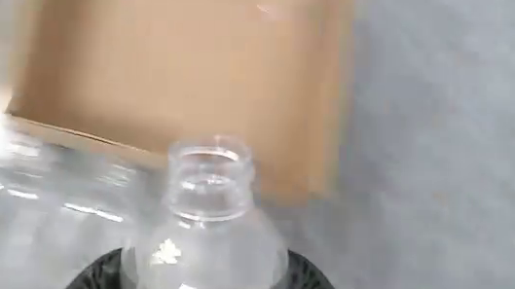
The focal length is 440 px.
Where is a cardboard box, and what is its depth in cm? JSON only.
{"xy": [139, 54], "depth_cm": 25.7}
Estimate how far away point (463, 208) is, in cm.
28.5
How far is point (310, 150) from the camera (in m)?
0.226
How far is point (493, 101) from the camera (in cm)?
30.1
